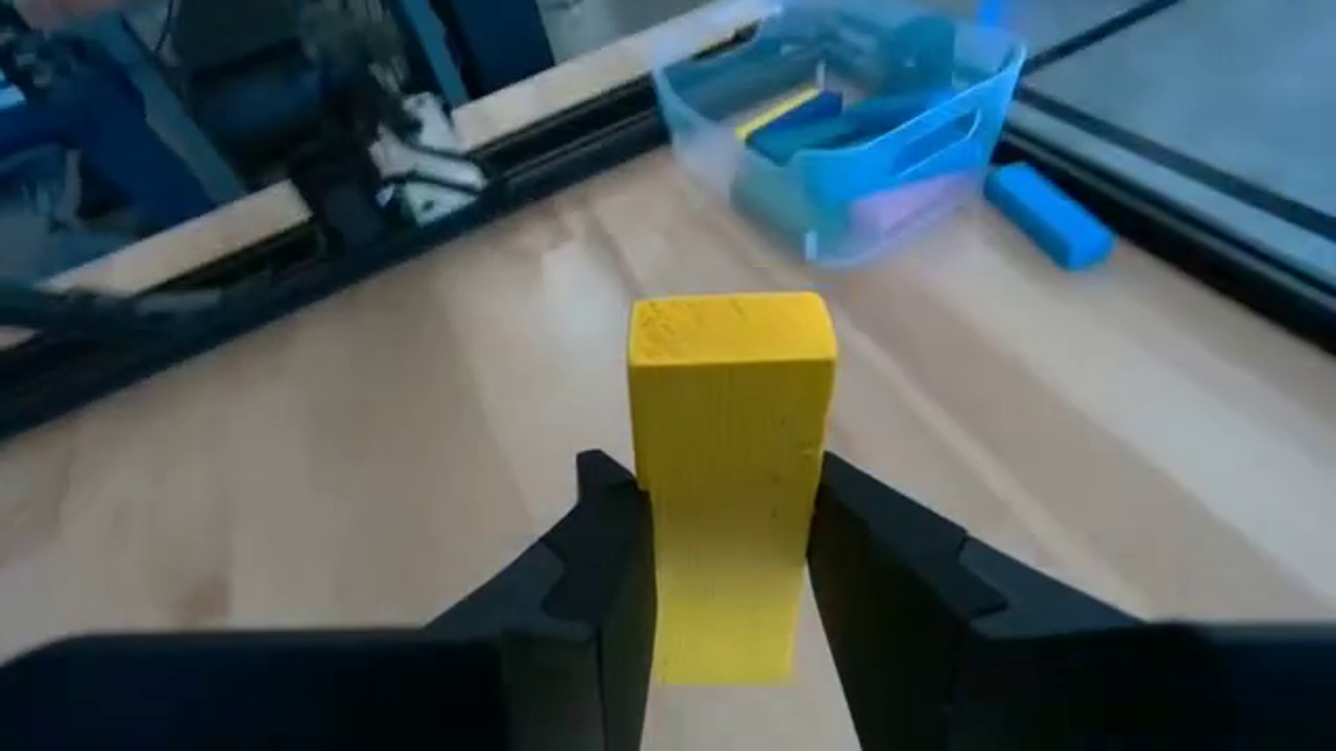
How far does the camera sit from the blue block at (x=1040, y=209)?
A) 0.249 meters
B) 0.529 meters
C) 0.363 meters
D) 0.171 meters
C
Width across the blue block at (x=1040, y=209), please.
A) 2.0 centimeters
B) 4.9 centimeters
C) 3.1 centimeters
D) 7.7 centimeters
C
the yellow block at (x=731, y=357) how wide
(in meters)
0.022 meters
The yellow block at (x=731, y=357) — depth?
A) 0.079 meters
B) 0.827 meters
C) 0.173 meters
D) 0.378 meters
A
